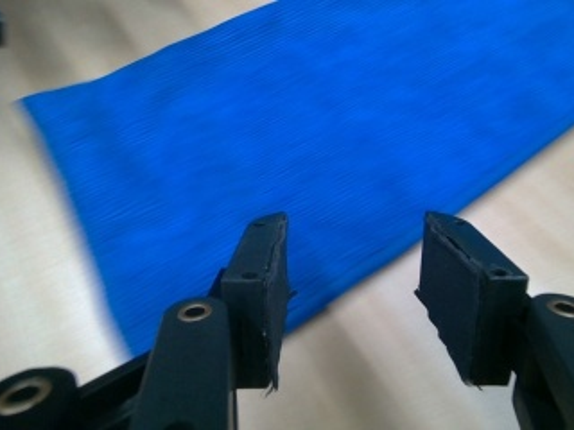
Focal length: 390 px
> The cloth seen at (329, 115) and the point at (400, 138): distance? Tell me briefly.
Somewhere around 3.6 cm.
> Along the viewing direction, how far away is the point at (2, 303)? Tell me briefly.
Roughly 15.1 cm from the viewpoint.
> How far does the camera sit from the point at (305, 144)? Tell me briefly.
Maybe 17.7 cm.
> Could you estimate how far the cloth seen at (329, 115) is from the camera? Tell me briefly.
I'd estimate 18.5 cm.
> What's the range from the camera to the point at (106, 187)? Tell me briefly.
Roughly 17.4 cm.
